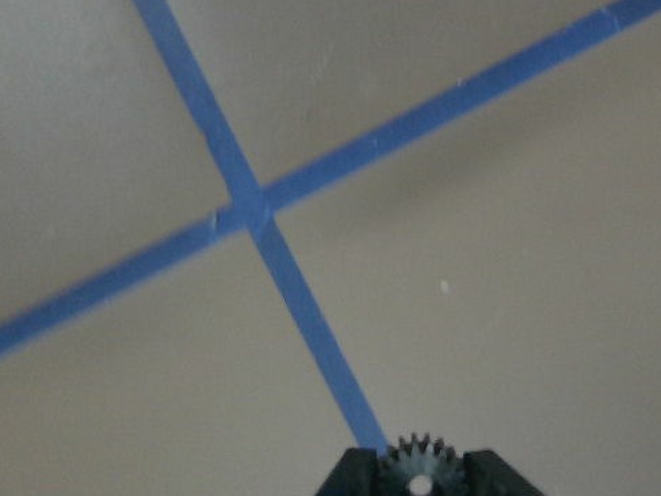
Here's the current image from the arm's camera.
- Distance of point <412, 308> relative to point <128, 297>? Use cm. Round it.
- 10 cm
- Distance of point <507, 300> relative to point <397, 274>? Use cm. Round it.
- 4 cm
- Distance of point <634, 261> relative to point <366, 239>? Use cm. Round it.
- 9 cm
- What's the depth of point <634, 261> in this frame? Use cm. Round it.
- 22 cm
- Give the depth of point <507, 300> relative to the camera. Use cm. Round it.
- 22 cm
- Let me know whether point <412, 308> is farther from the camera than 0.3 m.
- no
